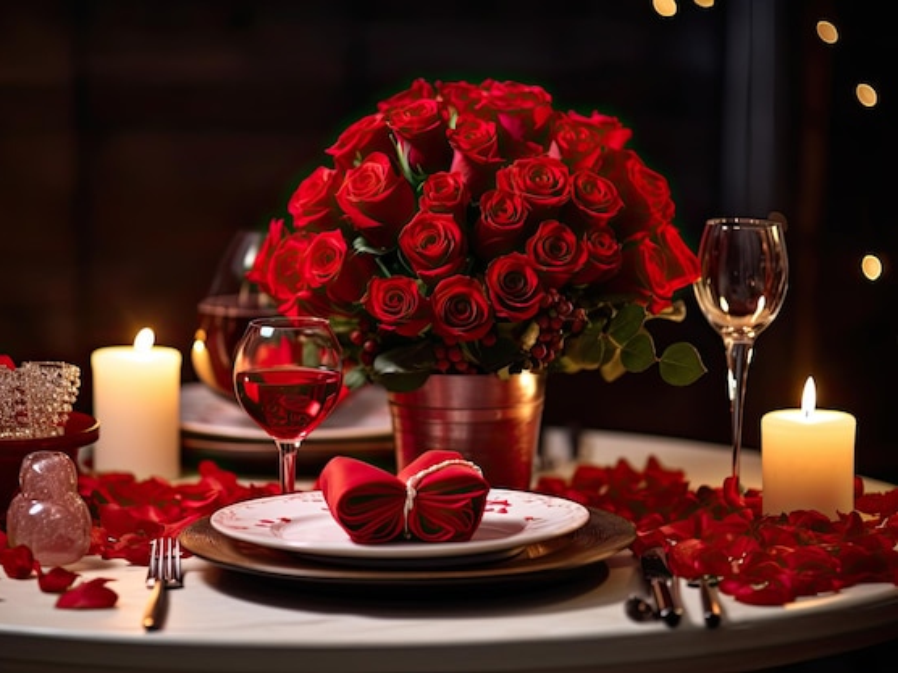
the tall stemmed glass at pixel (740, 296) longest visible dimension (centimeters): 22
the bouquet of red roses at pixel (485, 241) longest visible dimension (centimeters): 34
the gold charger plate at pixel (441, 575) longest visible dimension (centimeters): 30
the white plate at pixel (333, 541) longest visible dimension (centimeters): 27
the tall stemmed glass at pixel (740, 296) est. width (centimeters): 7
